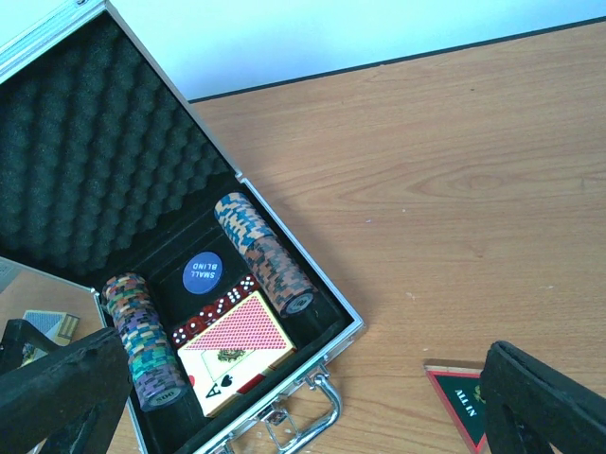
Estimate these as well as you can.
Prompt: Measured only along the gripper's pointing direction, how far away from the fingertips is the metal handle in cm? A rough figure will do. Format: JSON
Response: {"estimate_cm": 13}

Prompt: Do you know how far the fingertips are from the dark triangular token at (455,378) in cm? A rough figure will do. Format: JSON
Response: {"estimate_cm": 23}

Prompt: how much to nudge the hand left or right for the metal handle
Report lengths in cm. A rough figure will do. Format: JSON Use signs: + is right.
Response: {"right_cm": 1}

Prompt: How much higher or lower than the tool line is the metal handle, as seen by the wrist camera in cm? A rough figure will do. Format: JSON Use signs: + is up.
Response: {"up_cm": -17}

